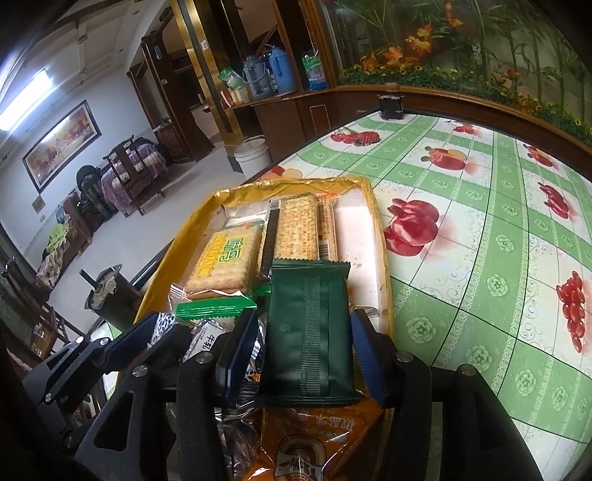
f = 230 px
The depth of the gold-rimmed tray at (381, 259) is 15 centimeters.
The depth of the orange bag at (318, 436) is 9 centimeters.
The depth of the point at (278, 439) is 9 centimeters.
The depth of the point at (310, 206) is 20 centimeters.
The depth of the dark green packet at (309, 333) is 12 centimeters.
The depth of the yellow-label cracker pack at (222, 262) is 16 centimeters.
